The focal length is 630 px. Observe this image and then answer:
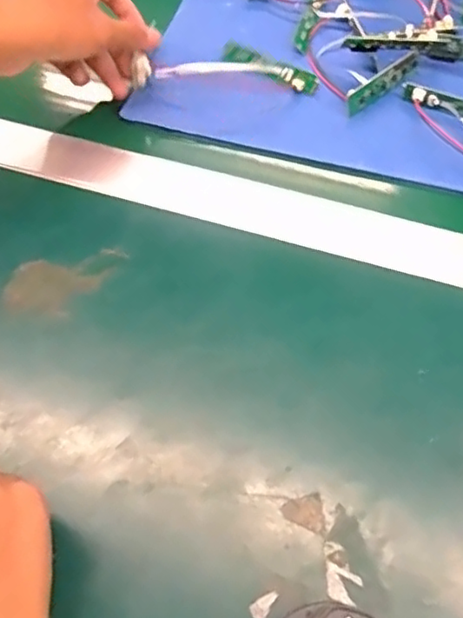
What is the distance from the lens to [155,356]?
1.278 feet

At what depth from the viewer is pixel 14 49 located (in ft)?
1.26

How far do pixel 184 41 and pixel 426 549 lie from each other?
0.41 meters

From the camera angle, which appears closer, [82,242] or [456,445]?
[456,445]

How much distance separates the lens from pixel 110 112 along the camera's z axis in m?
0.48

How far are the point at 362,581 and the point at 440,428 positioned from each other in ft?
0.30

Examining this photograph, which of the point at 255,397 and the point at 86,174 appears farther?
the point at 86,174

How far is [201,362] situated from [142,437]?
0.177 ft

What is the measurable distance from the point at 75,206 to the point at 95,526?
0.21m

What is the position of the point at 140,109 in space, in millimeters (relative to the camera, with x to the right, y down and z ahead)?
(-69, -151, 467)

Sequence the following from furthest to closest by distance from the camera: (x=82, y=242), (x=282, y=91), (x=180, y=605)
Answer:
(x=282, y=91)
(x=82, y=242)
(x=180, y=605)

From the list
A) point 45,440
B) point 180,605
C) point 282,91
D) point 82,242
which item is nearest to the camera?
point 180,605

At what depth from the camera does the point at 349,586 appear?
1.079 ft

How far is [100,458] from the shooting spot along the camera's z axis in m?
0.36

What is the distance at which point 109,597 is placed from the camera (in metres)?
0.34

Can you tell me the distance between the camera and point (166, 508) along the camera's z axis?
1.152 feet

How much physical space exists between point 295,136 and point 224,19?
0.14m

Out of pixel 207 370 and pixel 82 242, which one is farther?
pixel 82 242

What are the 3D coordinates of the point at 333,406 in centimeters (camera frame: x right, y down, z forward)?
(5.9, 5.5, 37.0)

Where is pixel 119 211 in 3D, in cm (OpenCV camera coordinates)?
(-7.8, -6.8, 43.8)

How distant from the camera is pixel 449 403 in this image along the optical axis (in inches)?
14.32

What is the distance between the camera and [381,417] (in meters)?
0.36

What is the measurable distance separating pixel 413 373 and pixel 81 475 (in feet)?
0.64
